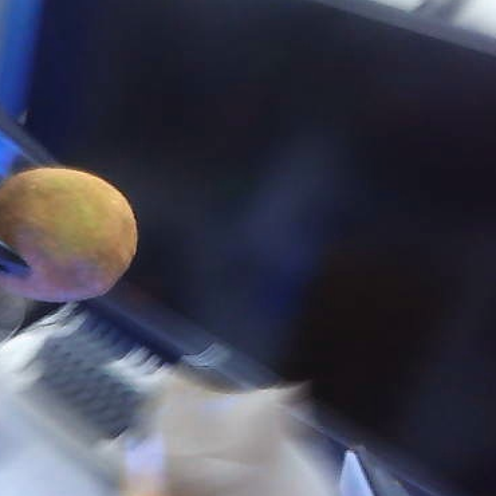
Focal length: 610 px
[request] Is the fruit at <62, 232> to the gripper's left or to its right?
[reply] From what I can see, left.
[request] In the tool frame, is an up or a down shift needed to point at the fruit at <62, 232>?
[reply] Move down.
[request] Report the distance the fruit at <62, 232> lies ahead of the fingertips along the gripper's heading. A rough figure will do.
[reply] About 13 centimetres, forward only.
